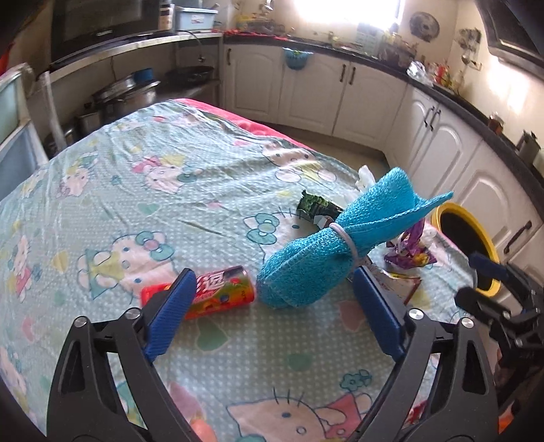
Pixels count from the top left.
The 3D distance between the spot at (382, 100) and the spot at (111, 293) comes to 1.569 metres.
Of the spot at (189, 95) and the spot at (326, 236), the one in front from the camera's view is the spot at (326, 236).
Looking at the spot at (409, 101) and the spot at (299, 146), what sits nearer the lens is the spot at (299, 146).
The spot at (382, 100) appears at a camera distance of 1.106 metres.
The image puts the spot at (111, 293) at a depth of 0.149 metres.
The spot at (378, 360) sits 0.141 metres from the camera.
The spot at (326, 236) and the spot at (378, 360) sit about 0.135 metres from each other.
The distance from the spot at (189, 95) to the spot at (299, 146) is 0.955 metres.
